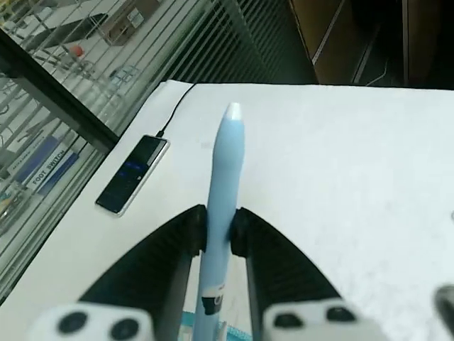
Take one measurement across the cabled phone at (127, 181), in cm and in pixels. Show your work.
Actual size: about 16.8 cm
Opposite edges: (107, 210), (158, 138)
Apparent size = sqrt((158 - 107)^2 + (210 - 138)^2) = 88 px
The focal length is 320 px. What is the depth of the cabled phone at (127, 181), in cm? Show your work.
Depth = focal length * actual size / apparent size = 320 * 16.8 / 88 = 61.1 cm
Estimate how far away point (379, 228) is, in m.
0.371
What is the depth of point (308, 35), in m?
1.210
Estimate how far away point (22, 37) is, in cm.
58.5
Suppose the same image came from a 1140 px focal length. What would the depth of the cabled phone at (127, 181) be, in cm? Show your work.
Depth = focal length * actual size / apparent size = 1140 * 16.8 / 88 = 217.6 cm
